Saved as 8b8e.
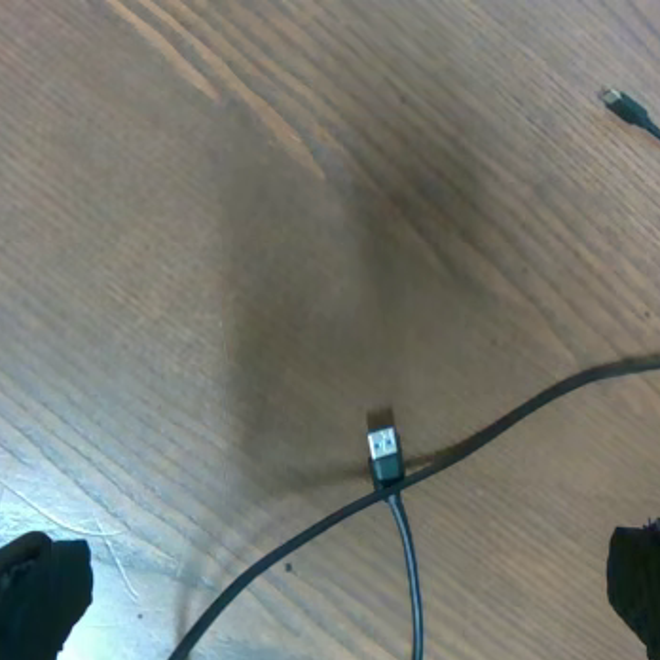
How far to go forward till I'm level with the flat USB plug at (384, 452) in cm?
16.4 cm
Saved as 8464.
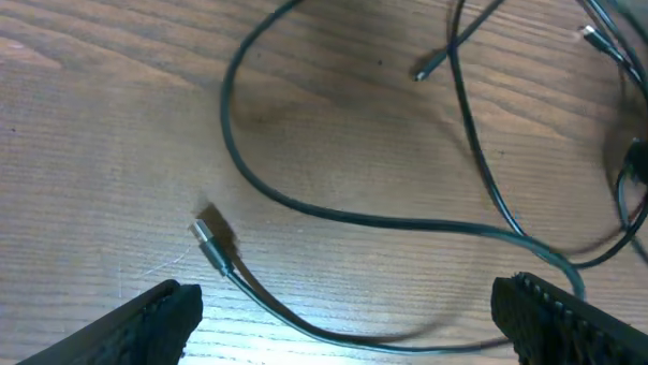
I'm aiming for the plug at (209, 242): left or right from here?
Left
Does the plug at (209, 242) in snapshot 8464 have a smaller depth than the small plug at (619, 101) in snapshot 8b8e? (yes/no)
Yes
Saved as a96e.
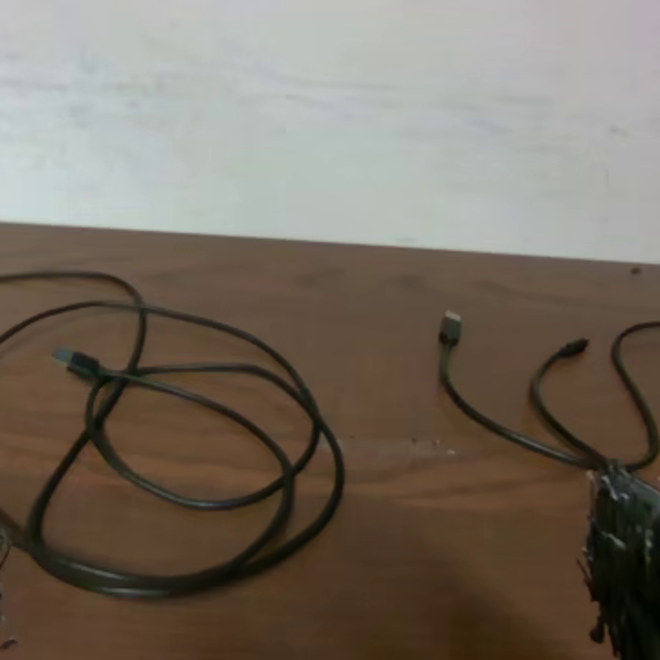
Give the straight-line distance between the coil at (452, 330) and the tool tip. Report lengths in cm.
39.5 cm
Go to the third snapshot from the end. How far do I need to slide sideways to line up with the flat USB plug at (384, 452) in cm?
1.7 cm right
